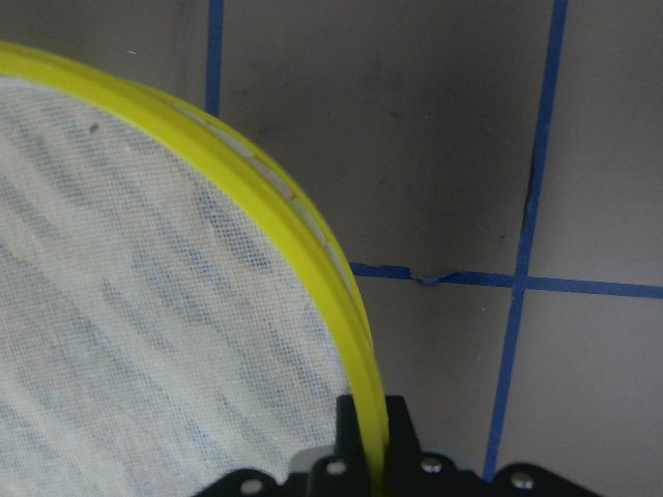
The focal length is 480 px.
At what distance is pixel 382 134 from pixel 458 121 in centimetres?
5.5

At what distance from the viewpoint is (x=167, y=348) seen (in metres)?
0.199

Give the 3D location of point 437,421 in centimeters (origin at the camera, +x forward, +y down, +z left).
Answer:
(38.8, 14.0, -8.4)

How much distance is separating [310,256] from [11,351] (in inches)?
6.22

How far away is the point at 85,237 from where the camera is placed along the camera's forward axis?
0.190 metres

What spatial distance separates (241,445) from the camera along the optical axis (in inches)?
8.02

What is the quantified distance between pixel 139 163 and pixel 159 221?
0.073 feet

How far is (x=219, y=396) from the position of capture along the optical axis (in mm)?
199

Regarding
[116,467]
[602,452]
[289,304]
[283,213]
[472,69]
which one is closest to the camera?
[283,213]

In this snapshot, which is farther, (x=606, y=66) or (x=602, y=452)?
(x=602, y=452)

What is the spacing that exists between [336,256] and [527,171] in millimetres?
251

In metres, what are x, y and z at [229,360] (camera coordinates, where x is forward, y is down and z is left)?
(0.193, 0.045, 0.042)

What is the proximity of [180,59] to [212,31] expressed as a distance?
29 mm

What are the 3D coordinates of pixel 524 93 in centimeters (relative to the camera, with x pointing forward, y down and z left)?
(34.2, -11.0, -13.6)

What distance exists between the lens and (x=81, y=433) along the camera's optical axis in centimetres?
21.7

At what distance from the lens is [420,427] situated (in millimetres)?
389

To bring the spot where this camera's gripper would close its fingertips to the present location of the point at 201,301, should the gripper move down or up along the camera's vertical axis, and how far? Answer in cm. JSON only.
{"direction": "up", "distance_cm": 3.7}

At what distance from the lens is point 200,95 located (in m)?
0.336

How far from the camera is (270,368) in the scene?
7.37 inches

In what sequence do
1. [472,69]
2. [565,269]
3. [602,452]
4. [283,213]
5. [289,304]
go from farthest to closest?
1. [602,452]
2. [565,269]
3. [472,69]
4. [289,304]
5. [283,213]

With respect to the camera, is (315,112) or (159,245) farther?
(315,112)

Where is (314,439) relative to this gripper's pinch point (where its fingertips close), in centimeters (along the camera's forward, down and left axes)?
(2.7, 1.6, 1.9)

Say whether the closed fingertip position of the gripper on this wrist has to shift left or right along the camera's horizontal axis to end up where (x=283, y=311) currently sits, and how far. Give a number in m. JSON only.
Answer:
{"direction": "left", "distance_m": 0.030}

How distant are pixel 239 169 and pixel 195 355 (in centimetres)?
9.6

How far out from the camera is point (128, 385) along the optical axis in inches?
8.27

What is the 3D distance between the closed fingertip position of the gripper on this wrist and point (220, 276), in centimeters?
7.6

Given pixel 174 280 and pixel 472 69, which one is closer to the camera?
pixel 174 280
